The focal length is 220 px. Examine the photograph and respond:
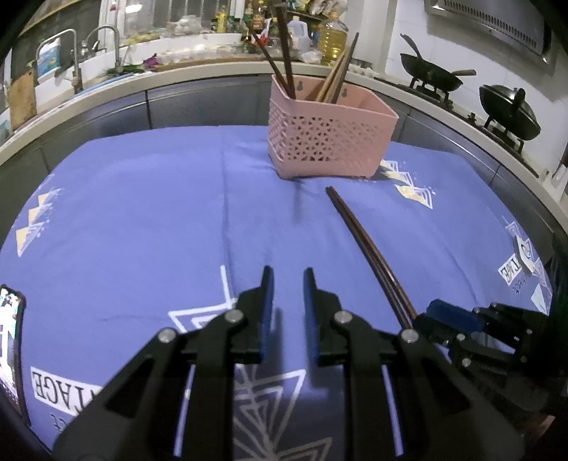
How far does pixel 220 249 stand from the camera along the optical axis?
7.26 inches

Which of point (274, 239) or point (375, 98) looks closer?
point (274, 239)

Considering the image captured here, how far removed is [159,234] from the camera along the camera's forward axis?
18.4 centimetres

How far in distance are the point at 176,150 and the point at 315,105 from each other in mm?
224

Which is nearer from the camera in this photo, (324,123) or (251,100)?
(324,123)

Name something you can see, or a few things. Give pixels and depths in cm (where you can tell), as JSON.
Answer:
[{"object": "blue printed cloth", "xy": [142, 213], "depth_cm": 19.9}, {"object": "basket", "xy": [330, 138], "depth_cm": 24.3}, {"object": "phone", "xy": [11, 340]}, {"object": "chopsticks", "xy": [369, 248], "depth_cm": 20.5}]

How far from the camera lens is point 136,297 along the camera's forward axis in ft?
0.46

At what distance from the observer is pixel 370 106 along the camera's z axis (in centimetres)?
29.0

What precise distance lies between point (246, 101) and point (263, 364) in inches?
29.07

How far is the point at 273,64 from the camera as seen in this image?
0.23 metres

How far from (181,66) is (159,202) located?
0.57 m

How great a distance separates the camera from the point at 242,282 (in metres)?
0.17

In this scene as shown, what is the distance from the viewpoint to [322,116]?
0.22 m

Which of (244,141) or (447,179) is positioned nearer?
(244,141)

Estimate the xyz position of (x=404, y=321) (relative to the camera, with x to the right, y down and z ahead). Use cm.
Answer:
(10.1, 8.4, 15.6)

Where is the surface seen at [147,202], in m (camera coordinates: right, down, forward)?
(-0.159, -0.025, 0.210)

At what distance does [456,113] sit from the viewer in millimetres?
511

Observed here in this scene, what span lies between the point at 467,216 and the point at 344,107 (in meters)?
0.29
